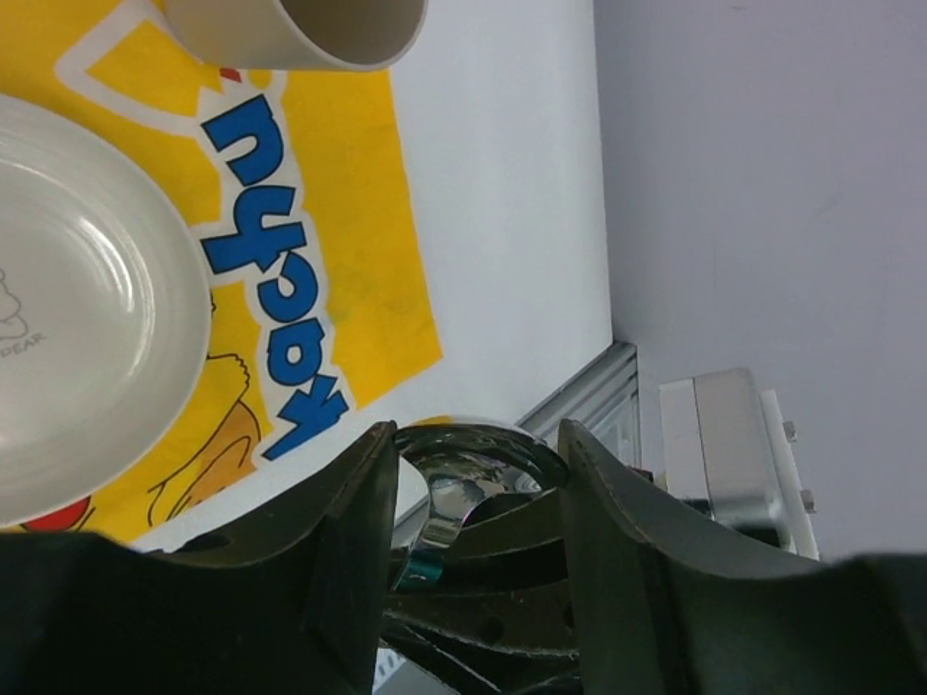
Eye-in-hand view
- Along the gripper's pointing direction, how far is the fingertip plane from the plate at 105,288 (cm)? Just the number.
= 13.3
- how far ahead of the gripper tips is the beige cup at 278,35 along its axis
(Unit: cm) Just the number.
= 16.2
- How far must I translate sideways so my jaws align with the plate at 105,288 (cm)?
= 19.7 to the left
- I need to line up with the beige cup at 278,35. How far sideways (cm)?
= 8.1 to the left
